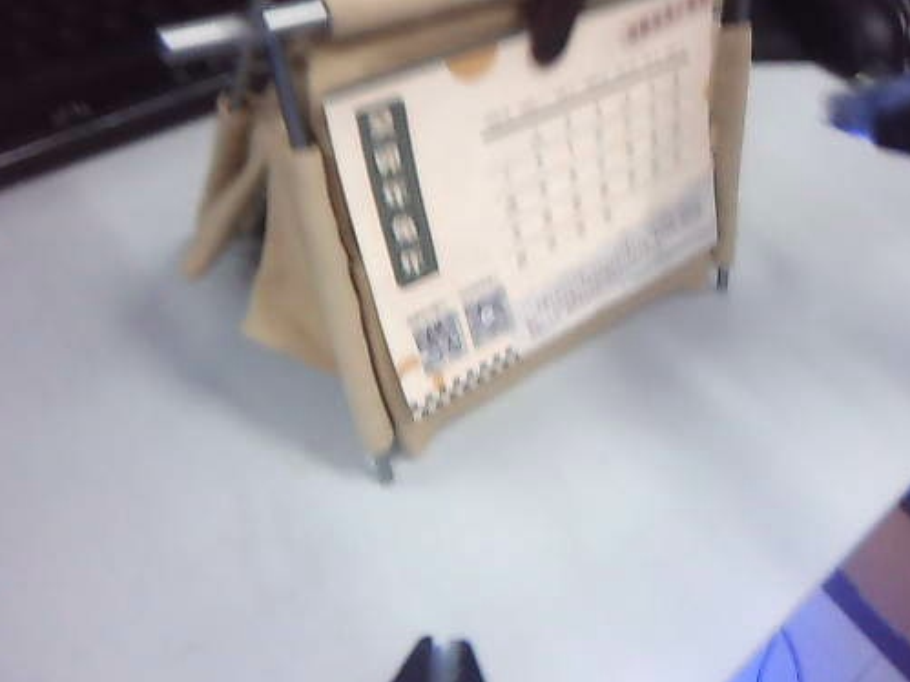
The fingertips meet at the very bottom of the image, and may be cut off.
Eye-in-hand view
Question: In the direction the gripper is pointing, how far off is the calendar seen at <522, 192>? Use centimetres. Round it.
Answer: 20 cm

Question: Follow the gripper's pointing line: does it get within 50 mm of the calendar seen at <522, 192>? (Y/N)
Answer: Y

